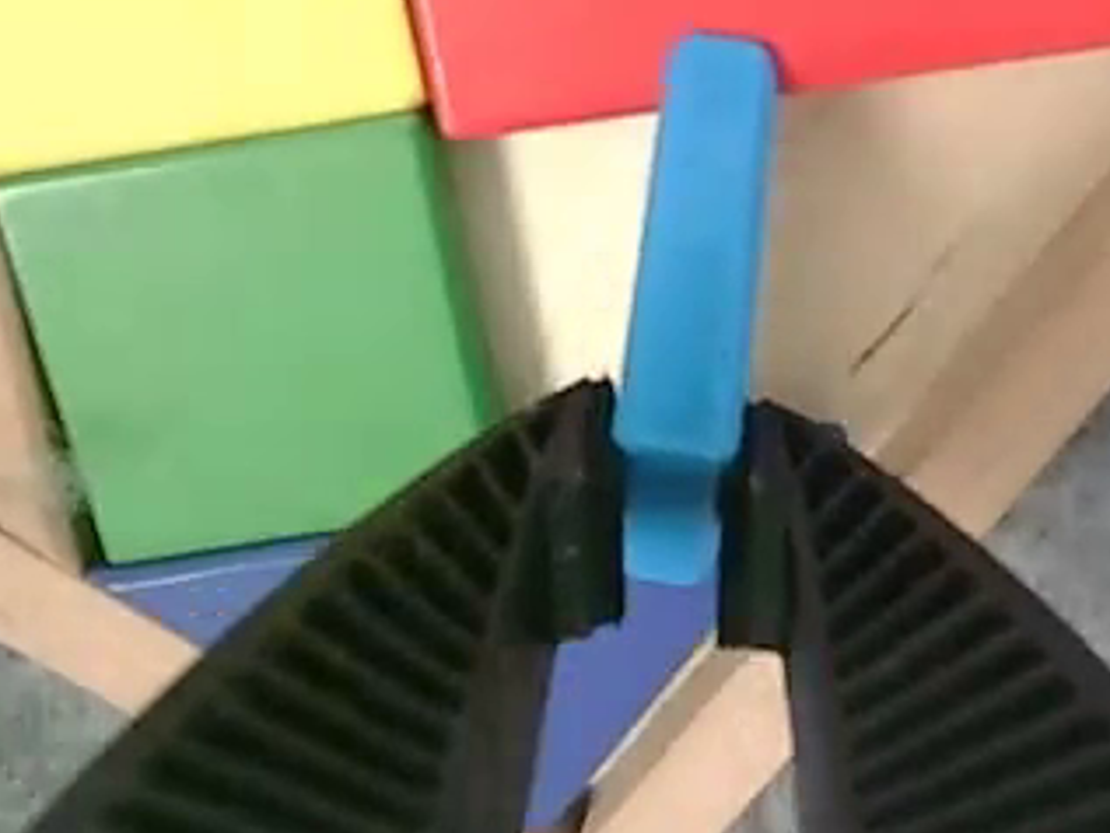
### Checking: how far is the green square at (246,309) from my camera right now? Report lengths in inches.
5.2

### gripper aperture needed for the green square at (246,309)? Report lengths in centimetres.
3.6

